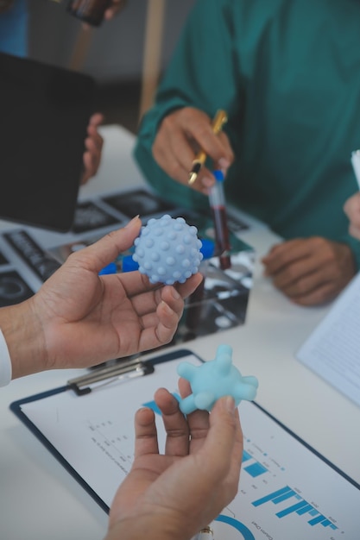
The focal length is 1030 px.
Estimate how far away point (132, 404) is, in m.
1.094
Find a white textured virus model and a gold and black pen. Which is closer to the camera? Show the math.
White textured virus model: at (167, 250), depth ≈ 94.2 cm
Gold and black pen: at (202, 154), depth ≈ 129.9 cm
Compare the depths: 94.2 < 129.9
Closer to the camera: white textured virus model
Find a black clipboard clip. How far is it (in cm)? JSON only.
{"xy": [110, 375], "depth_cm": 112.9}
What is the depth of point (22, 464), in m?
1.010
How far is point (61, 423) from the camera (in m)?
1.057
